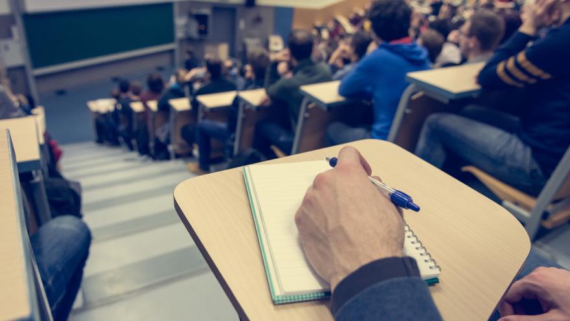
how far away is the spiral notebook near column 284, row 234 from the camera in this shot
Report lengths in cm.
53.7 centimeters
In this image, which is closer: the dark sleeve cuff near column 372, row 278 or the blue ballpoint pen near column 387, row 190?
The dark sleeve cuff
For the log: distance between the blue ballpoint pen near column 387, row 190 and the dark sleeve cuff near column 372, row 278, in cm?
11.1 centimeters
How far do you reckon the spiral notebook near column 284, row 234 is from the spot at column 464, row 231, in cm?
22.0 centimeters
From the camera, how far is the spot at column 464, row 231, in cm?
58.7 centimeters
